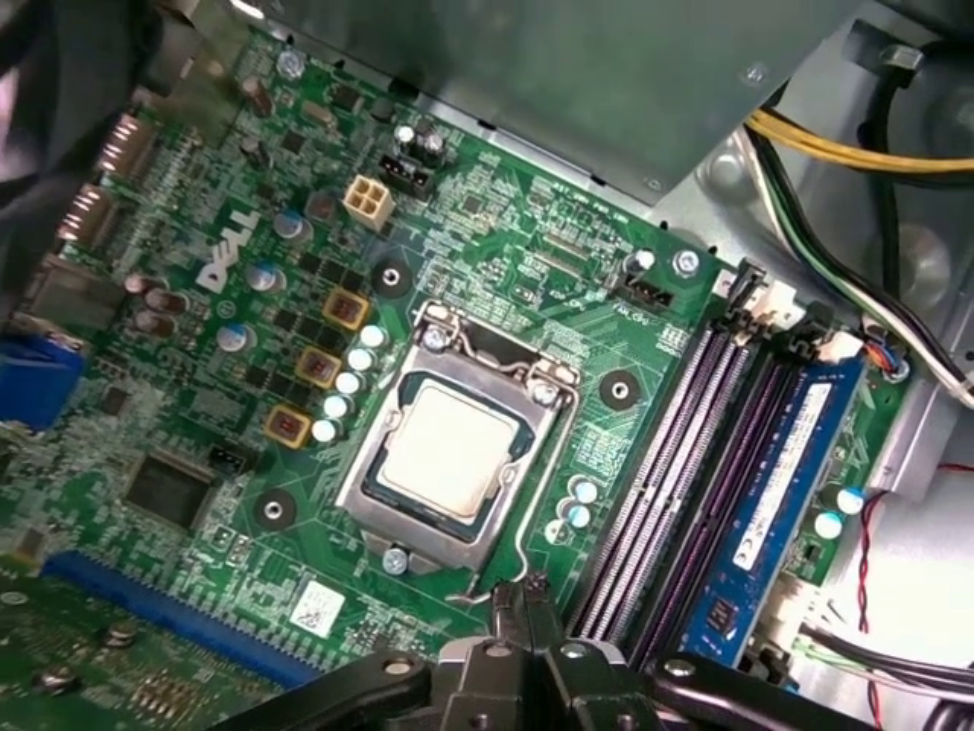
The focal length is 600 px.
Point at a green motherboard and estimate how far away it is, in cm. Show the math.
Pixel: (177, 399)
Opposite edges: (61, 253), (602, 525)
Size in the image = √((602 − 61)² + (525 − 253)²) = 606 px
Actual size ≈ 17.6 cm
Distance = focal length × actual size ÷ size in the image = 600 × 17.6 ÷ 606 = 17.4 cm
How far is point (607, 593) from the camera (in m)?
0.17
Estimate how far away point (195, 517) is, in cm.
16.9
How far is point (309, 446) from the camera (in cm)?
17.3
